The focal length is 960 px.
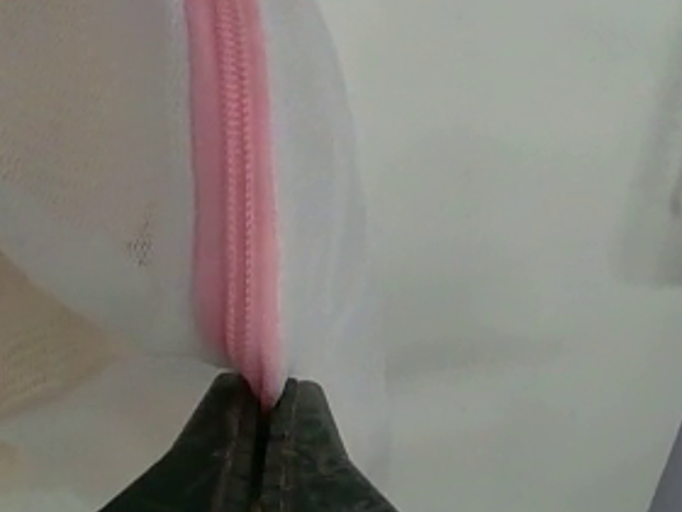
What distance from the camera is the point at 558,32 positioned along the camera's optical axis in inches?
16.39

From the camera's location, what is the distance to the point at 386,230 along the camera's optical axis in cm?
37.1

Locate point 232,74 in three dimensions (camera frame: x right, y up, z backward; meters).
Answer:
(-0.016, 0.026, -0.138)

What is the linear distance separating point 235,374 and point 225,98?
0.040 m

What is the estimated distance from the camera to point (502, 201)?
42.9cm

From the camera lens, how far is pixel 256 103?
0.137 meters

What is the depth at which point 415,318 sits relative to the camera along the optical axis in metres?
0.409

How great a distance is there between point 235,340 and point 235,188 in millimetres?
21

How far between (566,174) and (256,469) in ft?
1.251

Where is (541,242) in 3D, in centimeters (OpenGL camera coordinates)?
(9.7, 0.6, -46.6)

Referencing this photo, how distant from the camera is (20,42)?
7.04 inches

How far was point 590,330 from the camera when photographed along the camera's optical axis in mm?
543

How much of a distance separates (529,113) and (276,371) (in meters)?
0.313

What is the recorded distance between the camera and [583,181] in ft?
1.565

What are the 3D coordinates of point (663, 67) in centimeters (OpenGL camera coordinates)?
(16.5, 9.7, -49.8)

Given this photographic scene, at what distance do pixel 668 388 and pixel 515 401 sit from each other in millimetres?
215

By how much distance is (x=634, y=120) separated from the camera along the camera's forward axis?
0.494m

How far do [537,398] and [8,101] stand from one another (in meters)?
0.397
